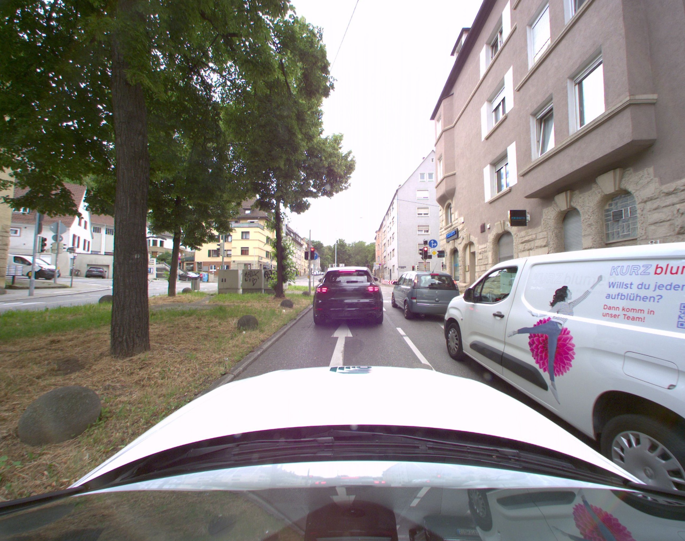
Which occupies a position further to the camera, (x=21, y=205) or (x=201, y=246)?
(x=201, y=246)

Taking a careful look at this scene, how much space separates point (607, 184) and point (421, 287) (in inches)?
211

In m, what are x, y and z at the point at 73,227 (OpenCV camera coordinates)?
(-36.29, -5.50, 34.02)

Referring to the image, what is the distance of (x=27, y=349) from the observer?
3708 millimetres

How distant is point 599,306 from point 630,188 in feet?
22.0

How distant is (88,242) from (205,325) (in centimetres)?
4946

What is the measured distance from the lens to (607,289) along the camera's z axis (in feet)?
6.62

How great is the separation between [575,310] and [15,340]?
7693mm

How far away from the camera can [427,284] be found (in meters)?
8.33

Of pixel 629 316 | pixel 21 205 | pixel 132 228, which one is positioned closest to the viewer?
pixel 629 316

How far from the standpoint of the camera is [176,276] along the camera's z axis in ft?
141

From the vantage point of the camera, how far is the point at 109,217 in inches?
214

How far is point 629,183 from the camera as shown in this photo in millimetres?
6185

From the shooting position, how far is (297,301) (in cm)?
1160

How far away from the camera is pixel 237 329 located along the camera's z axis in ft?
19.2

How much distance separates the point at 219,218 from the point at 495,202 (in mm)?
13023

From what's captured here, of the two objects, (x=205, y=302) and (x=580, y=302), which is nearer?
(x=580, y=302)

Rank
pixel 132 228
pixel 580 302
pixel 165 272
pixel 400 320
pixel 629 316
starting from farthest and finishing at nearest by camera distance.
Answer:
pixel 165 272 > pixel 400 320 > pixel 132 228 > pixel 580 302 > pixel 629 316

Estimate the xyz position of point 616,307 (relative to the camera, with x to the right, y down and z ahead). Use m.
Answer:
(2.02, 0.29, 1.92)

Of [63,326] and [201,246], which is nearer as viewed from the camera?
[63,326]

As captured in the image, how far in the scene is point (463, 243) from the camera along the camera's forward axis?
15.6 meters

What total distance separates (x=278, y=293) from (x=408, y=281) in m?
6.09

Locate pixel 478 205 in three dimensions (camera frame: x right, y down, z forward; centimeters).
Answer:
(704, -337, 1374)
